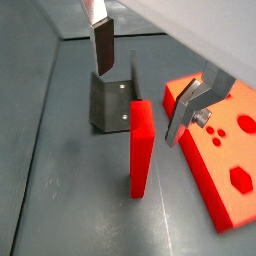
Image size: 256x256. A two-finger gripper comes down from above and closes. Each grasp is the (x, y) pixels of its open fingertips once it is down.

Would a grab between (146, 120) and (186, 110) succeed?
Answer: No

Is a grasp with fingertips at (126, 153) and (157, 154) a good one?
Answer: Yes

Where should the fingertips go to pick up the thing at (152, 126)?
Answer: [[126, 139], [158, 136]]

